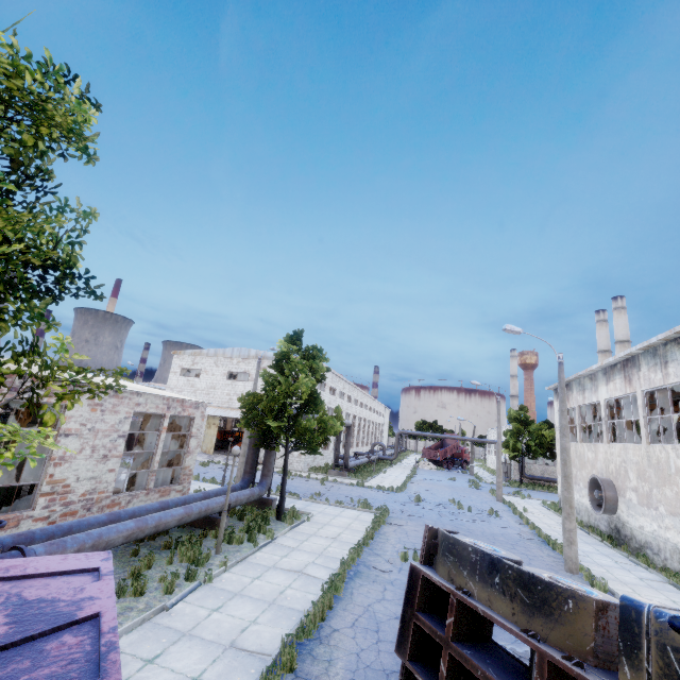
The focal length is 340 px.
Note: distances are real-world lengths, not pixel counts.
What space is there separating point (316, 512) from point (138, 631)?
39.8ft

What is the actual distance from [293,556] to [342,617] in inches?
158

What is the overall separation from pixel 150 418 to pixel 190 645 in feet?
43.7

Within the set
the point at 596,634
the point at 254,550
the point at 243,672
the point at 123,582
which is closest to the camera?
the point at 596,634

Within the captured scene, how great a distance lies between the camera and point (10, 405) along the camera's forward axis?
4266 centimetres

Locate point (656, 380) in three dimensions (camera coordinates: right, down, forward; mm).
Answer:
(14831, 1919, 15953)

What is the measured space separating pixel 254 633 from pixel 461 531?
13.8m

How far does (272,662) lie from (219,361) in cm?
3595

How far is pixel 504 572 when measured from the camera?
16.4ft

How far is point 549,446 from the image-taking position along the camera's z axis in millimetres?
42125

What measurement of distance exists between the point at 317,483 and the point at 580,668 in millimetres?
25422

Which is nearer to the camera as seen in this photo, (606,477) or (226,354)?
(606,477)

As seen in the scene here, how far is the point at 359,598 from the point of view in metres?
9.46

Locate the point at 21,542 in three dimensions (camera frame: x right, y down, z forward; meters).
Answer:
(-7.34, 4.67, 7.85)

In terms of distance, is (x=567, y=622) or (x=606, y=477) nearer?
(x=567, y=622)

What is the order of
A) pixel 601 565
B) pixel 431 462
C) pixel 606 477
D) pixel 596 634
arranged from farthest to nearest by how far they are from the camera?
pixel 431 462
pixel 606 477
pixel 601 565
pixel 596 634

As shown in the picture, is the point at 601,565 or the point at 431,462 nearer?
the point at 601,565

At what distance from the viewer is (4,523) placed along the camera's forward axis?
21.9ft

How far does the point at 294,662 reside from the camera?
638 cm

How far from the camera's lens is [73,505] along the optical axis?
11227 millimetres

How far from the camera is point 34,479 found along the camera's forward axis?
1164 cm

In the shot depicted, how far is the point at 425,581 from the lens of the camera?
602cm

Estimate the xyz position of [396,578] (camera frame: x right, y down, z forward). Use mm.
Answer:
(1853, 7777, 11086)
